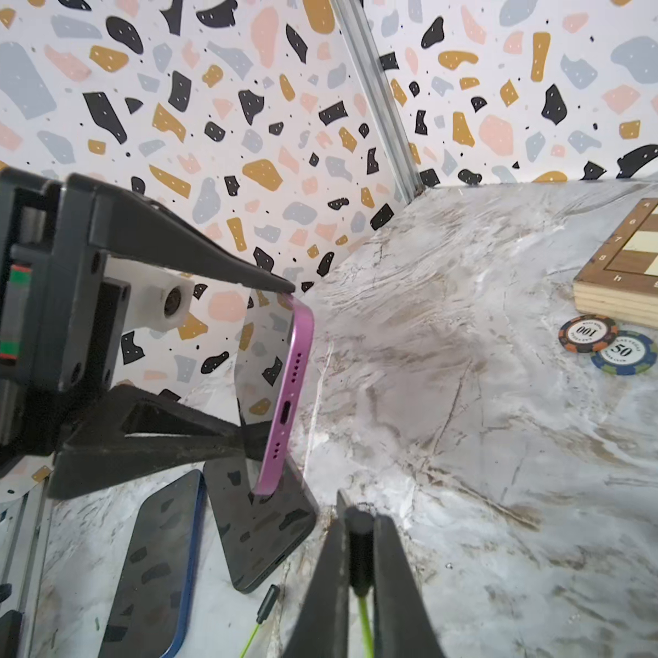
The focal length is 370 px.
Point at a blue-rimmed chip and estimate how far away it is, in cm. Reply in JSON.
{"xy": [630, 355], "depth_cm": 25.9}
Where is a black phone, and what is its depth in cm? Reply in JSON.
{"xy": [261, 524], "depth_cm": 28.7}
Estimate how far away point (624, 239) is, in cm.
30.3
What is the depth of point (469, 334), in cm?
34.8
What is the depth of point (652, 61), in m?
0.375
